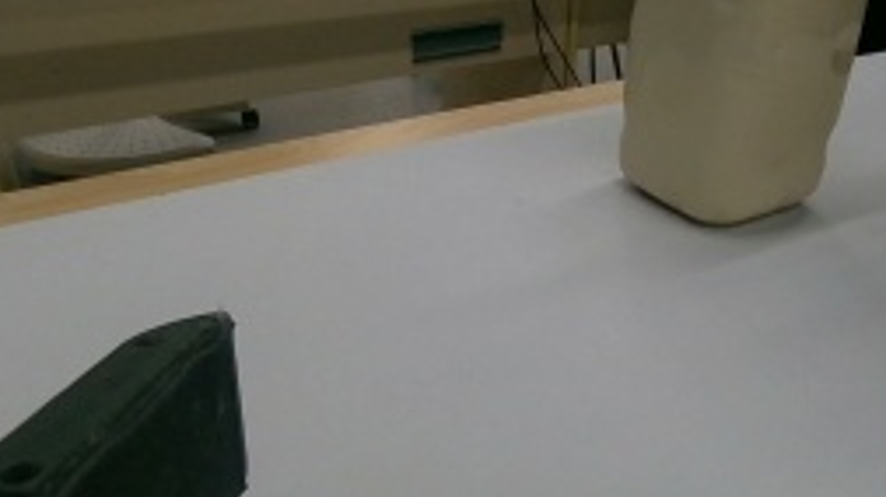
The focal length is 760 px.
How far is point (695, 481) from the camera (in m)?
0.222
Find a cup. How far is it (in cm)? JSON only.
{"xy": [740, 82], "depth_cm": 31.2}
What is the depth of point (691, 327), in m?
0.288
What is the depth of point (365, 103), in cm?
212.7
